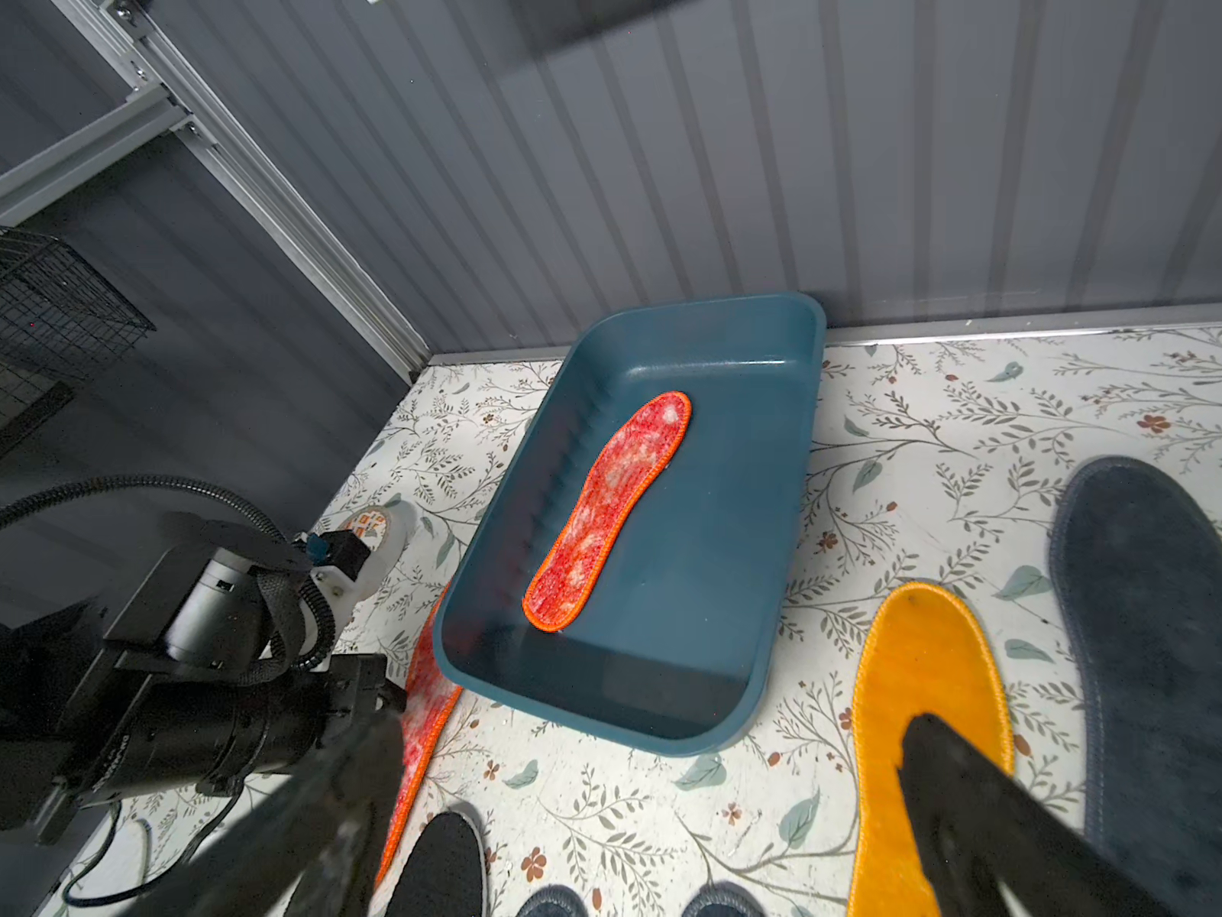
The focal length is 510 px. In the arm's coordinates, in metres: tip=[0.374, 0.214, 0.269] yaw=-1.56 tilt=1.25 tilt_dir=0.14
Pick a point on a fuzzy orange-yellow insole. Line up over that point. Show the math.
Fuzzy orange-yellow insole: at (929, 670)
Going straight down, the gripper lands at: (829, 895)
Error right in the image ≈ 0.080 m
Error up in the image ≈ 0.094 m
Image right, in the arm's axes = (cos(yaw), sin(yaw)) = (cos(-1.56), sin(-1.56)) = (0.011, -1.000)
Image up, in the arm's axes = (-sin(yaw), cos(yaw)) = (1.000, 0.011)
Move = error right × image right + error up × image up = 0.080 × (0.011, -1.000) + 0.094 × (1.000, 0.011) = (0.095, -0.079) m
Goal = tip + move = (0.374, 0.214) + (0.095, -0.079) = (0.469, 0.135) m
Length of the move = √(0.095² + (-0.079)²) = 0.124 m
Lined up to begin with (within 0.02 m)? 0.124 ≥ 0.02, so no
